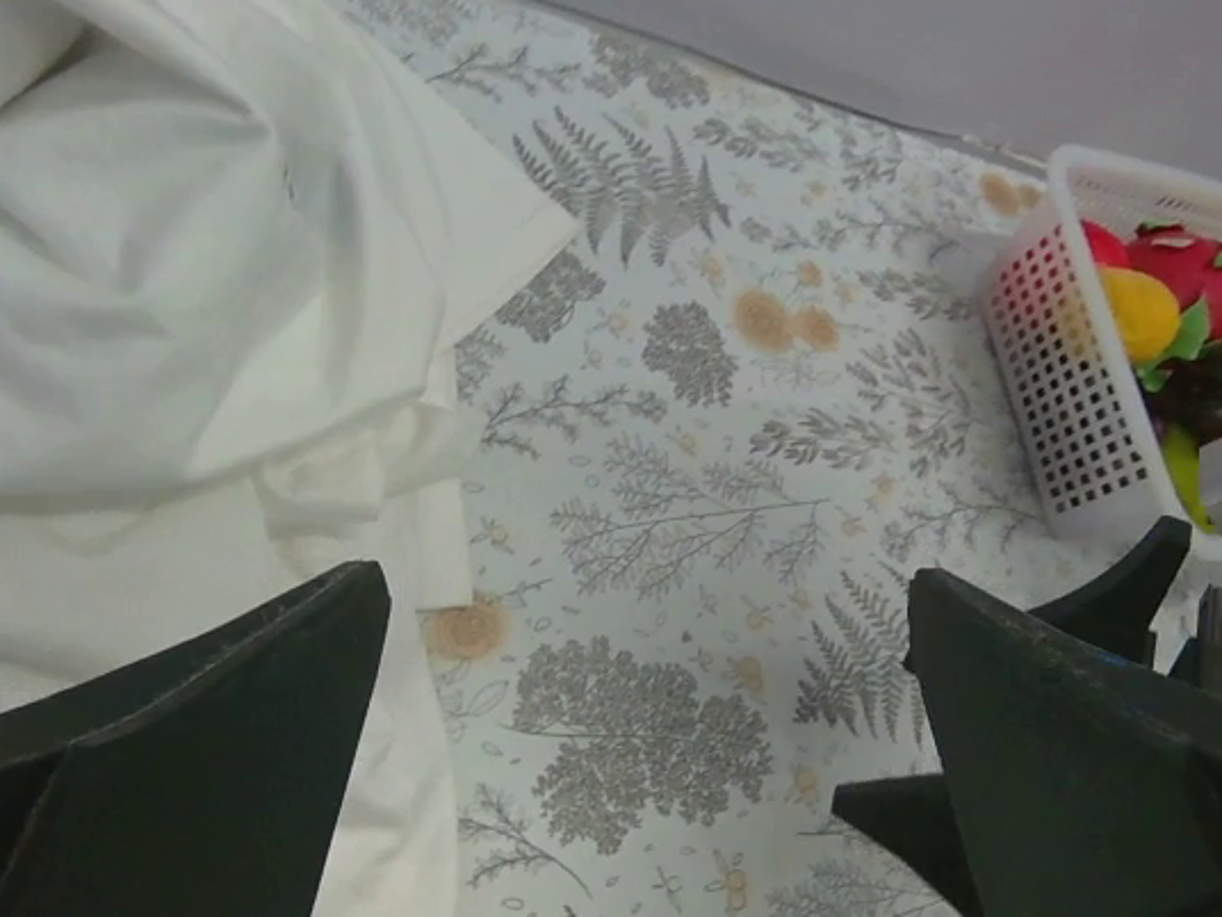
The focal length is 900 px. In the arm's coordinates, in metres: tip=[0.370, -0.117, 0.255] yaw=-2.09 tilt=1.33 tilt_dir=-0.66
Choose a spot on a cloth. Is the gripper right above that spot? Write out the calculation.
Cloth: pixel (226, 240)
Going straight down, the gripper lands at: (342, 741)
Offset right in the picture ≈ -0.075 m
Offset up in the picture ≈ 0.130 m
Picture right, in the arm's axes = (cos(yaw), sin(yaw)) = (cos(-2.09), sin(-2.09)) = (-0.496, -0.868)
Picture up, in the arm's axes = (-sin(yaw), cos(yaw)) = (0.868, -0.496)
Move = offset right * picture right + offset up * picture up = -0.075 * (-0.496, -0.868) + 0.130 * (0.868, -0.496) = (0.150, 0.001) m
Target = tip + move = (0.370, -0.117) + (0.150, 0.001) = (0.520, -0.116) m
Distance to move = sqrt(0.150^2 + 0.001^2) = 0.150 m
Lined up (within 0.02 m)? 0.150 >= 0.02, so no
